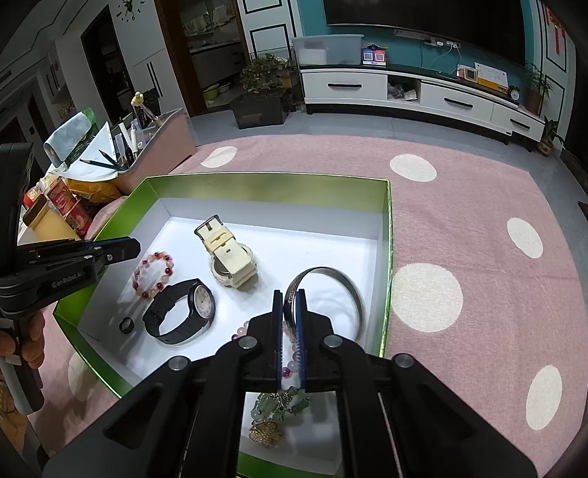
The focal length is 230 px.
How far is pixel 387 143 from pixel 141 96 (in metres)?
0.410

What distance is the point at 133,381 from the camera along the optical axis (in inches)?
5.60

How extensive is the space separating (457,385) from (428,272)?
0.108m

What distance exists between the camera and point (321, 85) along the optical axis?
135.9 cm

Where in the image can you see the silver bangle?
[350, 287]

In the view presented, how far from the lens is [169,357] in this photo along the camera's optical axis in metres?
0.167

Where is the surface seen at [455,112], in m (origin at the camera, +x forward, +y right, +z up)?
(1.151, 1.146, 0.893)

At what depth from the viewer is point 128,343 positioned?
0.176 metres

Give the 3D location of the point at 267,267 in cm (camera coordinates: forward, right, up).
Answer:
(21.9, -2.5, -2.7)

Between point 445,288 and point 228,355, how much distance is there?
19.1 centimetres

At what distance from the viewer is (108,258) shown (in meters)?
0.146

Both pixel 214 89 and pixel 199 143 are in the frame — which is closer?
pixel 199 143

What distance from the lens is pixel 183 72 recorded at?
1815 millimetres

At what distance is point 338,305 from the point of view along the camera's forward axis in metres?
0.183

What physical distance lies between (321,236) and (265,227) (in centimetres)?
6.2

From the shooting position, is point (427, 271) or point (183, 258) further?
point (183, 258)

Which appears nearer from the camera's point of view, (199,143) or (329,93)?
(329,93)

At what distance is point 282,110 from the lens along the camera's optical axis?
4.794 feet
